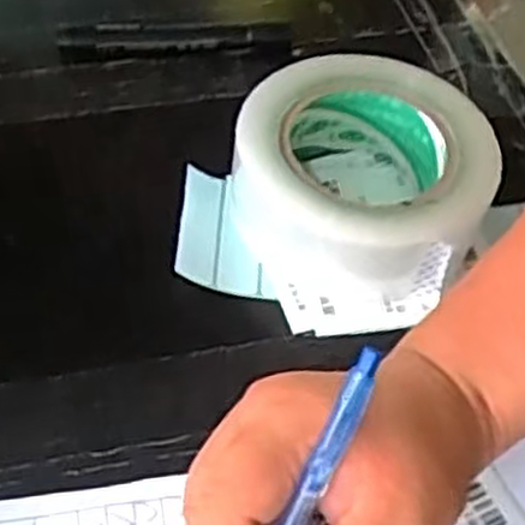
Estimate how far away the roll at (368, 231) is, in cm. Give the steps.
Edges: (231, 171), (503, 171)
True size ≈ 13.4 cm
Size in the image = 503 − 231 = 272 px
Focal length ≈ 880 px
Distance = focal length × true size ÷ size in the image = 880 × 13.4 ÷ 272 = 43.4 cm
